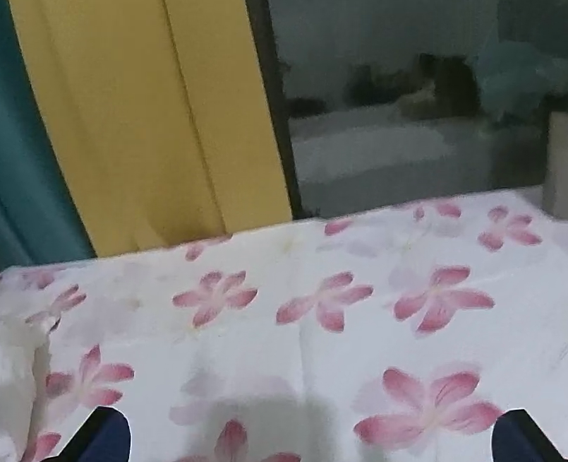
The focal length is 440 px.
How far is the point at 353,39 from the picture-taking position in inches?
26.03

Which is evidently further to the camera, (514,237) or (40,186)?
(40,186)

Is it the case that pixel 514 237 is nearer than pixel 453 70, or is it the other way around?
pixel 514 237

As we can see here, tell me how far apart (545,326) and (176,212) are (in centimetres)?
49.7

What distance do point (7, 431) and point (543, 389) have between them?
17.64 inches

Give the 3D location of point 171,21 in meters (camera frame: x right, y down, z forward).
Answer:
(-0.136, -0.253, 0.467)

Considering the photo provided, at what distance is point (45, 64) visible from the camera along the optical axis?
1.550 feet

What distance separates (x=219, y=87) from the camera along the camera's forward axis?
1.712ft

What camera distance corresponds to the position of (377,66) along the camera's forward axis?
0.691 m

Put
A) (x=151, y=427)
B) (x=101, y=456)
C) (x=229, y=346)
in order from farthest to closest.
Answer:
(x=229, y=346)
(x=151, y=427)
(x=101, y=456)

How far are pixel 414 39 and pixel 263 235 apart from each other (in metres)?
0.423

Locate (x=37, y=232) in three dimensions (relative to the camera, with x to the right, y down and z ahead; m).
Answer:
(-0.396, -0.010, 0.620)

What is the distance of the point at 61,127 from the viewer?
1.723ft

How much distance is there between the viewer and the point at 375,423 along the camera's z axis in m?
0.297

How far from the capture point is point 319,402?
32.9 cm

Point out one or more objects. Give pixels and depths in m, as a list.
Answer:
- floral table cover [316, 318]: 0.431 m

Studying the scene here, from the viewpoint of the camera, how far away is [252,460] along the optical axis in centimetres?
28.6

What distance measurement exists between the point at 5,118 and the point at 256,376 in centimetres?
50.0
